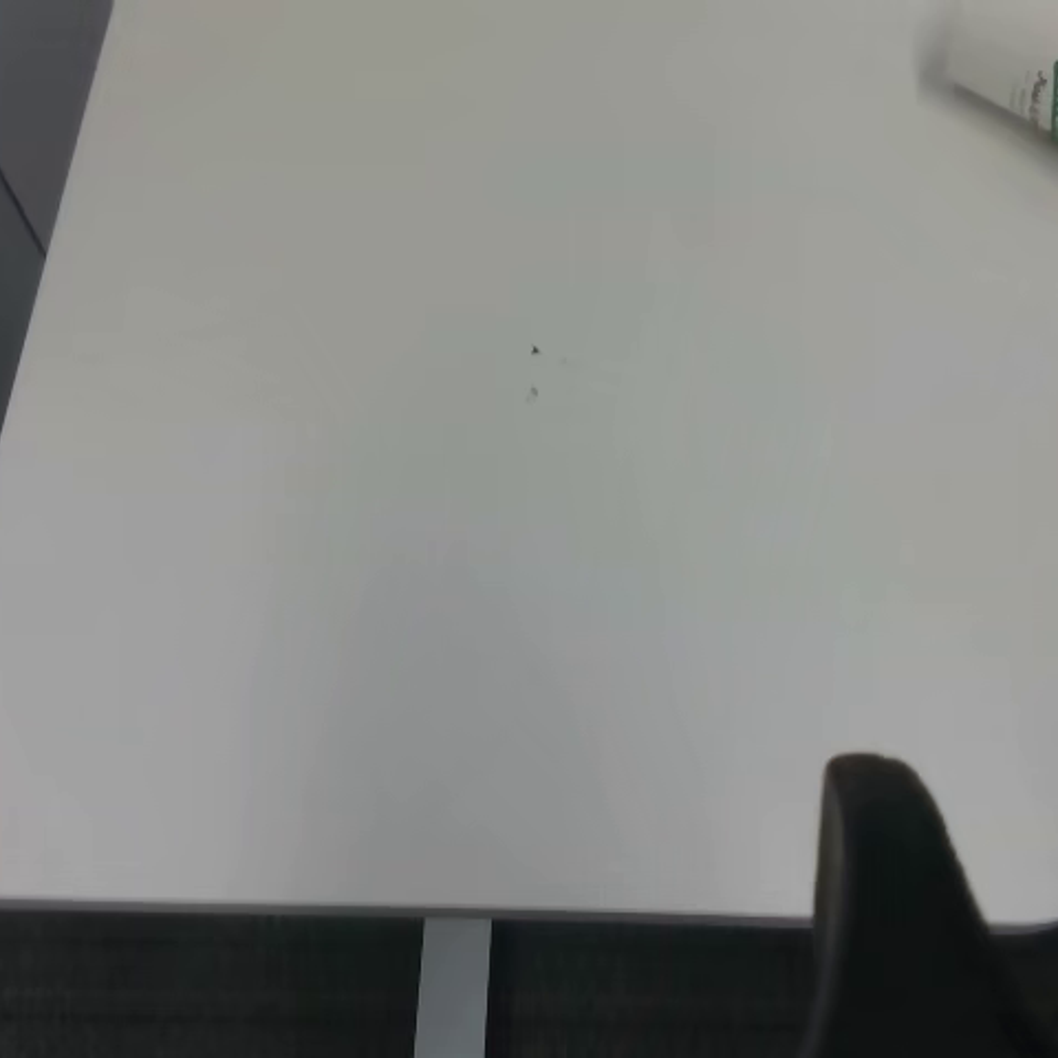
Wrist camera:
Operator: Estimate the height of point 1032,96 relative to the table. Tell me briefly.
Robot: Measured up from the table, point 1032,96 is at 40mm.
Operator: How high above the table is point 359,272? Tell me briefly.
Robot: Relative to the table, the height of point 359,272 is 0mm.
